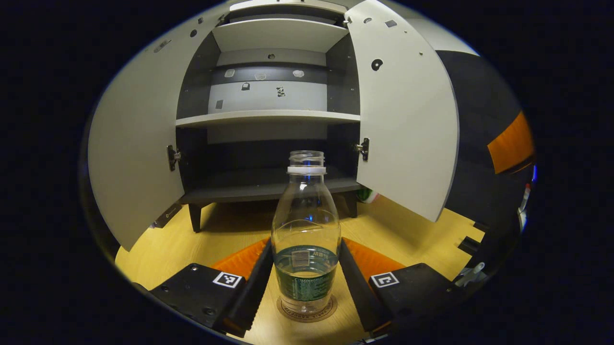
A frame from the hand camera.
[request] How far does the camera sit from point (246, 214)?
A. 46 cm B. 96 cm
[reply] A
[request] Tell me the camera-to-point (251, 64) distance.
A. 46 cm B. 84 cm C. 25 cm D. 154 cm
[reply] A
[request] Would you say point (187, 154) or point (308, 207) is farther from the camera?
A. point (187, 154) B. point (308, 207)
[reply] A
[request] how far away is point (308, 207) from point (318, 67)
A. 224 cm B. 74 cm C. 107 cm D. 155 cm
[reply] B
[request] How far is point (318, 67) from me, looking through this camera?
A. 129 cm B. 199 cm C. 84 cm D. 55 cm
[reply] D
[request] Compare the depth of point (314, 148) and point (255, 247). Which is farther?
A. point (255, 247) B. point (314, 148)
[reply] B
